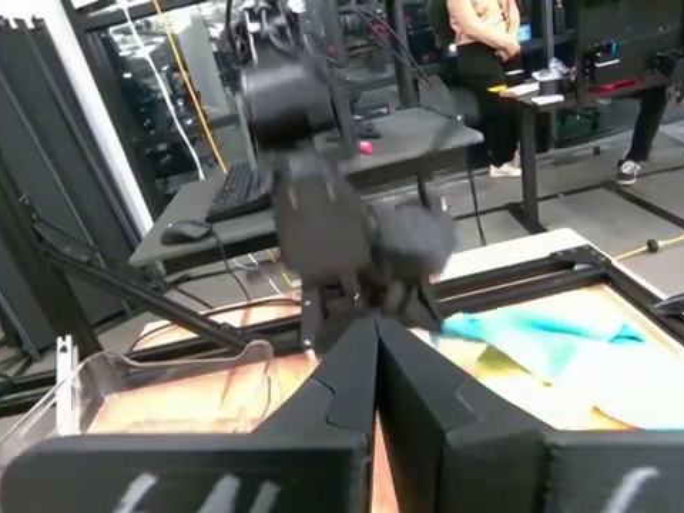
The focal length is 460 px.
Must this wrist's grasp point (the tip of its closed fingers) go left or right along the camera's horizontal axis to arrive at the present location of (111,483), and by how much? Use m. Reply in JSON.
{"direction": "left", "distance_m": 0.027}

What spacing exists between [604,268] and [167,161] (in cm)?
338.6

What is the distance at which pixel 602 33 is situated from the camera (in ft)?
6.618

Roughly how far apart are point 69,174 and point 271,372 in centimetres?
269.3

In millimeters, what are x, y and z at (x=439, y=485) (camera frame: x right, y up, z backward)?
(13, -30, -61)

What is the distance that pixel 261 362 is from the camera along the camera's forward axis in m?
0.628

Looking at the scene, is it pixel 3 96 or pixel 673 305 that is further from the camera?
pixel 3 96

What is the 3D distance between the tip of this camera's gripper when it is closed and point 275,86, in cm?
25.5

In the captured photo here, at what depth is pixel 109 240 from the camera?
115.11 inches

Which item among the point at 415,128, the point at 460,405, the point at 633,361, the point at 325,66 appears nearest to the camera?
the point at 460,405

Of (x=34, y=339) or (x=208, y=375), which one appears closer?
(x=208, y=375)

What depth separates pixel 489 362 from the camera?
0.525 meters

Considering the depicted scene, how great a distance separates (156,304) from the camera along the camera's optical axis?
602mm

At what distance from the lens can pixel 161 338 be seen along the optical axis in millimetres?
730

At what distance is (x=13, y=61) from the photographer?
2517mm

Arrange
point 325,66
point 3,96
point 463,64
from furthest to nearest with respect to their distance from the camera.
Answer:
point 463,64
point 3,96
point 325,66

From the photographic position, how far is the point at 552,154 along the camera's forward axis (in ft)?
12.602

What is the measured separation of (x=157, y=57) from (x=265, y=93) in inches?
139.10

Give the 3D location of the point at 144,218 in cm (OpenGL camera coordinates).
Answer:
(-141.3, 27.1, -327.9)

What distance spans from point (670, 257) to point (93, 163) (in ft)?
10.752

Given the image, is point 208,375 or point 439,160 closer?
point 208,375

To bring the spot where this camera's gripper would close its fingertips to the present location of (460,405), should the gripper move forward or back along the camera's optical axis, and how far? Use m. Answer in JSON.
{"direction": "back", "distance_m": 0.044}

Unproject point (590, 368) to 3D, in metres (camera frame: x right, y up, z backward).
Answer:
(0.261, -0.118, -0.488)

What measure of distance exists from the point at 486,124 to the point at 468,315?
2734 mm

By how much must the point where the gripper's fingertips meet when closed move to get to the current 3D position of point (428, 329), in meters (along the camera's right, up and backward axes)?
(0.061, -0.041, -0.270)

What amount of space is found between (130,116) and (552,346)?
360.4cm

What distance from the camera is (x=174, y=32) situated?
3.261m
